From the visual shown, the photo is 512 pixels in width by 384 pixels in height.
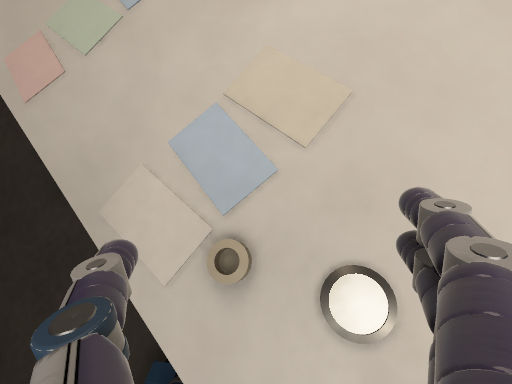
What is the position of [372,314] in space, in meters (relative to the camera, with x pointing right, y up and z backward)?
(0.141, -0.149, -0.300)

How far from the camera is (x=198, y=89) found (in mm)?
450

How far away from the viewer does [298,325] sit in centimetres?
31.8

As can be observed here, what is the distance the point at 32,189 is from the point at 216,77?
1581 millimetres

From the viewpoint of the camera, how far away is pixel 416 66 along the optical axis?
1.242 feet

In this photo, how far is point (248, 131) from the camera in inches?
16.01

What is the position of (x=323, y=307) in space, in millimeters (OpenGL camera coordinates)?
(85, -145, -311)

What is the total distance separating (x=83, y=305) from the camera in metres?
0.077

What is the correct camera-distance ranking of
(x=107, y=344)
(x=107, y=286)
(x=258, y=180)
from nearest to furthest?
(x=107, y=344) < (x=107, y=286) < (x=258, y=180)

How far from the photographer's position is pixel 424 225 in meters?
0.091

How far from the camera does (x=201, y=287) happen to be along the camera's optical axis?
1.165 ft

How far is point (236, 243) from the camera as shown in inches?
13.42

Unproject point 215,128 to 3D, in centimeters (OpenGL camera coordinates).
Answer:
(-6.8, 10.7, -41.7)

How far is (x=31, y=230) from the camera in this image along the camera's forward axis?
1357mm

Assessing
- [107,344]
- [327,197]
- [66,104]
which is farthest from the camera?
[66,104]

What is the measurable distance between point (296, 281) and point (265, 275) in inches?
1.68

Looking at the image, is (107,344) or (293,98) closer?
(107,344)

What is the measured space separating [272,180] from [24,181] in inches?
69.50

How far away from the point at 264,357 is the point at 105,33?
686 millimetres

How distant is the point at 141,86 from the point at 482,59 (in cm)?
56.5

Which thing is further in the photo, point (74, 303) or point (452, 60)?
point (452, 60)

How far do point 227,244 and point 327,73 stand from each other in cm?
31.6

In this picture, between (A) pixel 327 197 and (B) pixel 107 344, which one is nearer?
(B) pixel 107 344
